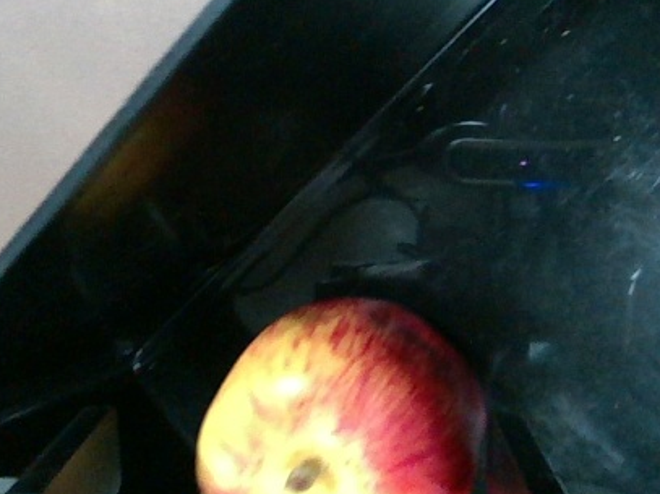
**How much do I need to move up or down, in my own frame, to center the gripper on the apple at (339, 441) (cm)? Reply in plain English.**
1.7cm up relative to the gripper axis.

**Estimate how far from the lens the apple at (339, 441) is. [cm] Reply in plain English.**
I'd say 13.4cm.

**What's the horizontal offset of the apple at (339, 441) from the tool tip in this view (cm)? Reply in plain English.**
About 1.0cm to the right.

